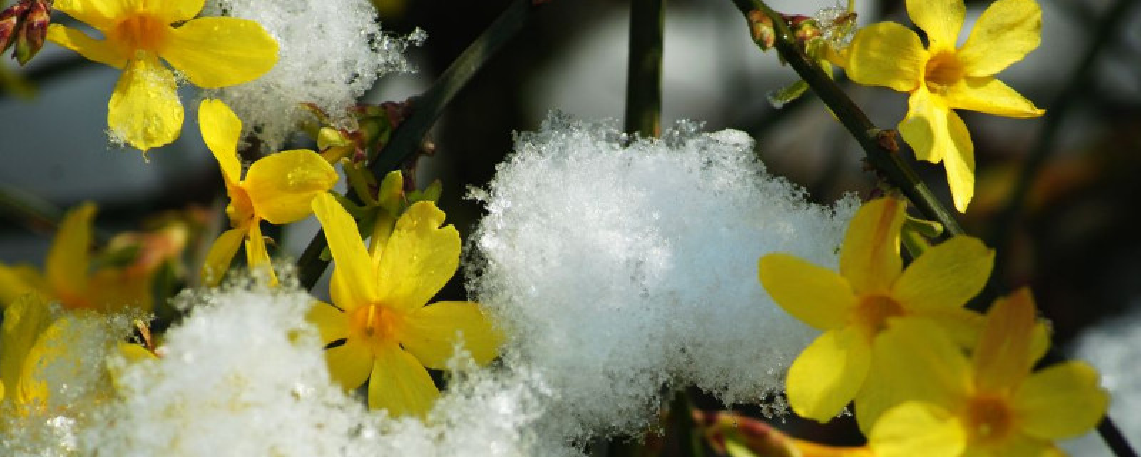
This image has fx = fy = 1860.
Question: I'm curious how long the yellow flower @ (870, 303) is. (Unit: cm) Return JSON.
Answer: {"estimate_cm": 2.2}

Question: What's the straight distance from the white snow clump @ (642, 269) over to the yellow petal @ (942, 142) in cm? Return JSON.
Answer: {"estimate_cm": 3.3}

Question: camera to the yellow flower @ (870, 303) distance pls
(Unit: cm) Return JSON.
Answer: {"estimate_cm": 18.4}

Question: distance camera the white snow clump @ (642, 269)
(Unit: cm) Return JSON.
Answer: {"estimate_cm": 18.9}

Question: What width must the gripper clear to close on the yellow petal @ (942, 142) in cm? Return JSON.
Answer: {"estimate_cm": 0.6}

